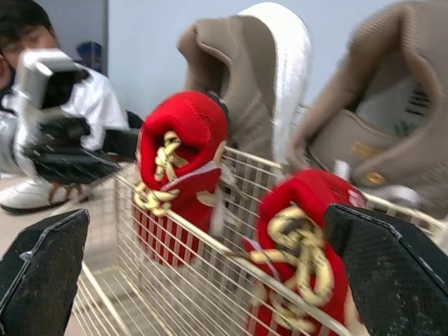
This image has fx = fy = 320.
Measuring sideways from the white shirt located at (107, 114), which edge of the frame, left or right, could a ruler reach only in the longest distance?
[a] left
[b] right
b
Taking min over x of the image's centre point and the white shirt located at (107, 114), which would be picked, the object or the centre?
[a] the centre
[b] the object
b
